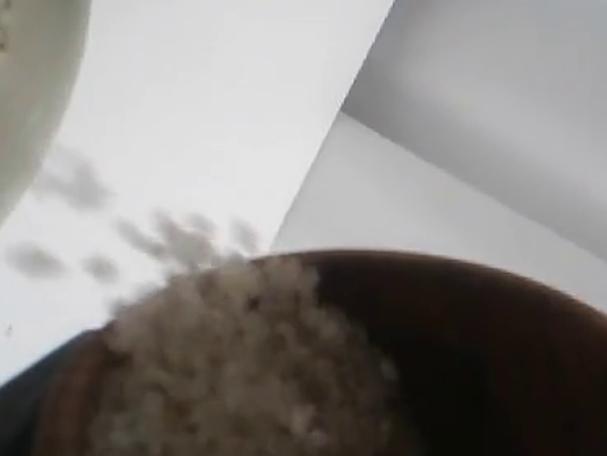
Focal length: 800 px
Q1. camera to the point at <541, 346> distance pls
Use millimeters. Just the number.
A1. 113

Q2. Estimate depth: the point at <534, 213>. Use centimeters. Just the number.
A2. 37.4

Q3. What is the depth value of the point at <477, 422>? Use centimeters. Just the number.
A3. 11.8

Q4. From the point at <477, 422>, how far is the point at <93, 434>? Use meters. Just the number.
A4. 0.055

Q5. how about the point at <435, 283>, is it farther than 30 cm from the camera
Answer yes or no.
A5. no

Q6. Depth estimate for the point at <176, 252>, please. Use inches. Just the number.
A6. 12.7

